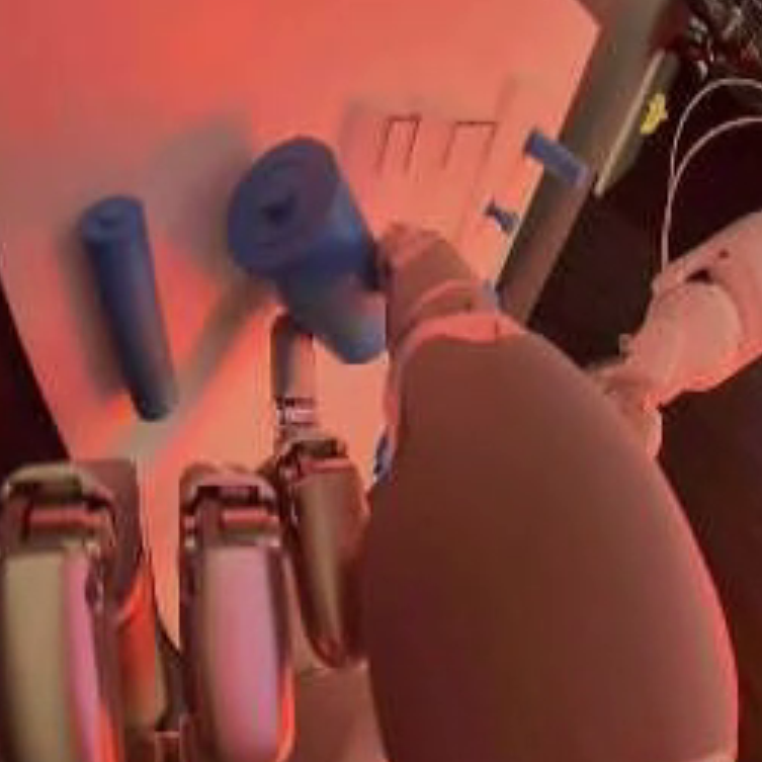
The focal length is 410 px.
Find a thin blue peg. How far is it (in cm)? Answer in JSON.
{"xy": [132, 299], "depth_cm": 7.7}
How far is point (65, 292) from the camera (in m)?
0.076
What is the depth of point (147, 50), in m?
0.062
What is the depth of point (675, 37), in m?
0.465
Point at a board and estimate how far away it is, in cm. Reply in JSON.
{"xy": [186, 34], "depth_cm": 6.7}
